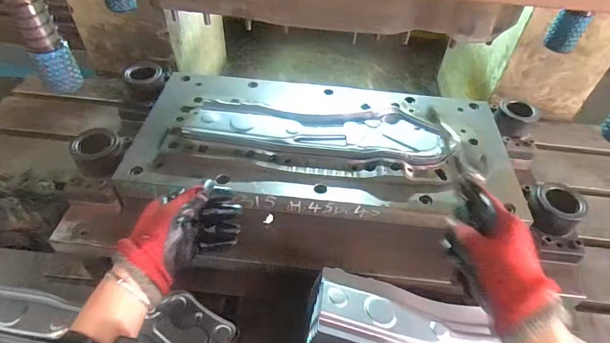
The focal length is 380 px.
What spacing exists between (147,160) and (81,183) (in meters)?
0.119

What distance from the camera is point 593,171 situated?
95.6 cm

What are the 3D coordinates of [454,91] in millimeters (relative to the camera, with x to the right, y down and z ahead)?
(555, -297, 1408)

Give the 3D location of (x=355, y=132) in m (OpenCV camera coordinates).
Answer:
(0.084, -0.066, 0.632)

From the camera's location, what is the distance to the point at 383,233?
2.048 feet

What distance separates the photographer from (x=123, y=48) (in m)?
1.056

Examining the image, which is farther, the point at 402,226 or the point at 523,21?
the point at 523,21

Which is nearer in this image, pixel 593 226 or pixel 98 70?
pixel 593 226

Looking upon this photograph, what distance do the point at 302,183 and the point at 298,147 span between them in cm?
6.4

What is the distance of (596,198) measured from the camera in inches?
32.65

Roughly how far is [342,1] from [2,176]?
0.775 meters

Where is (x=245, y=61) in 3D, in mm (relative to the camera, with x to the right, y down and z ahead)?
(-251, -458, 1588)

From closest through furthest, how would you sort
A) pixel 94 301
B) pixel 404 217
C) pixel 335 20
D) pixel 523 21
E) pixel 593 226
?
pixel 94 301 < pixel 335 20 < pixel 404 217 < pixel 593 226 < pixel 523 21

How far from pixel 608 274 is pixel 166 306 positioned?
2.729ft

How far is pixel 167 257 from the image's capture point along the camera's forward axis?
40.0 cm

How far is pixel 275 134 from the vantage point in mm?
614

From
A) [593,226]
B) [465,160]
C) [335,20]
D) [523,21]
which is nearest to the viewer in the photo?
[465,160]

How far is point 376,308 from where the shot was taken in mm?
496

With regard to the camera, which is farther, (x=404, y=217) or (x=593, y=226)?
(x=593, y=226)

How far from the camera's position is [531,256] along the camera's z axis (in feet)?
1.118

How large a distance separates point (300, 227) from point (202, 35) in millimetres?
889

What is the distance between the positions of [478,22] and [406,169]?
231mm

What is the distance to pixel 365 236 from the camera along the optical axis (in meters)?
0.625
